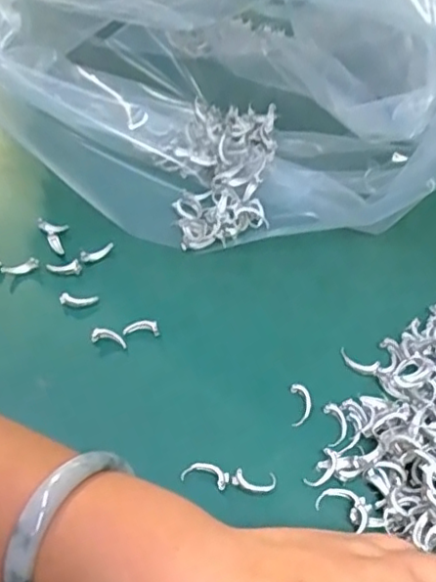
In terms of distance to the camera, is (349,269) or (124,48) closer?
(349,269)

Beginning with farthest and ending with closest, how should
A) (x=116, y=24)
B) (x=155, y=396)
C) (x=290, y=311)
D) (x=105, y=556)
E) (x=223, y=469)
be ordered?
(x=116, y=24), (x=290, y=311), (x=155, y=396), (x=223, y=469), (x=105, y=556)

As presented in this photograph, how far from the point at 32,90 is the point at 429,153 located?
0.245m

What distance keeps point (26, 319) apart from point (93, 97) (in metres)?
0.162

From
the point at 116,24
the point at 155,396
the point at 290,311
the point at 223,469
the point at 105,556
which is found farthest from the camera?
the point at 116,24

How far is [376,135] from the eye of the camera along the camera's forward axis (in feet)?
1.199

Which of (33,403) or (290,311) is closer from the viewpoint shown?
(33,403)

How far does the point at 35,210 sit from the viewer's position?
0.400 metres

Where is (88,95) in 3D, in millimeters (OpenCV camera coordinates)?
(-83, -123, 426)

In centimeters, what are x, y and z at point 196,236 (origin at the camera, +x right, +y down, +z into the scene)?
(-1.3, -3.2, 39.2)

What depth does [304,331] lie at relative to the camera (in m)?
0.347

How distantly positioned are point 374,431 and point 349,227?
14.2 centimetres

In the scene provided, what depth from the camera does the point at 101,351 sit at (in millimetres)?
335

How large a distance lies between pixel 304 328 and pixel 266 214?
9.1 centimetres

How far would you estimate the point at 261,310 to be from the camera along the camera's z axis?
354 mm

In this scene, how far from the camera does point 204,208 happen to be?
0.409 meters

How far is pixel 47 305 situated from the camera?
0.355 meters

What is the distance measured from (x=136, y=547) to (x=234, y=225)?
244mm

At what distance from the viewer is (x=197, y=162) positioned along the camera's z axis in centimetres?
42.9

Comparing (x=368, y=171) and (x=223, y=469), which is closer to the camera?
(x=223, y=469)

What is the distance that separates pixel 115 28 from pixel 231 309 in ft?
0.819

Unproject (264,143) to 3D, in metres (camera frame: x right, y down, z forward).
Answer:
(0.032, -0.097, 0.433)

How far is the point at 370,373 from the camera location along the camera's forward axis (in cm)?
32.4
